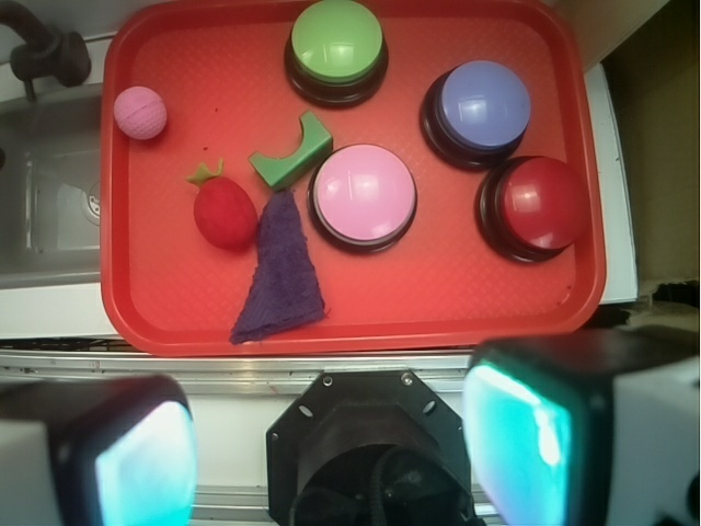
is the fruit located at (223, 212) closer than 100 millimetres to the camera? No.
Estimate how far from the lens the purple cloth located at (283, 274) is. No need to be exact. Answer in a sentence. That's 281 millimetres.
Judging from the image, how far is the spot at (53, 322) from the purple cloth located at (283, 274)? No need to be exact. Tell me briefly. Around 204 millimetres.
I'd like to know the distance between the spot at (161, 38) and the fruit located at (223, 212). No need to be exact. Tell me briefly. About 186 millimetres.
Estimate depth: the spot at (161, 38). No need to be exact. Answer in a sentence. Its depth is about 304 millimetres.
